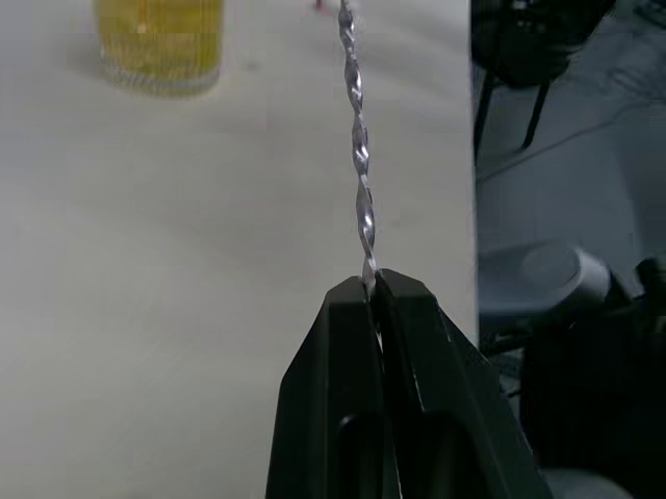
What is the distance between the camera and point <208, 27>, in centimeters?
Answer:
Around 22.4 centimeters
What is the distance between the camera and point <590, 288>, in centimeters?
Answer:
Around 36.4 centimeters
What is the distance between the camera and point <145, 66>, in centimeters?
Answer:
Around 22.9 centimeters
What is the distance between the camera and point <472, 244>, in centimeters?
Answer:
Around 22.1 centimeters
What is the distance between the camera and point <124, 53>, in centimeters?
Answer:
Around 22.6 centimeters
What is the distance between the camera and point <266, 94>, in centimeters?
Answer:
Around 25.6 centimeters
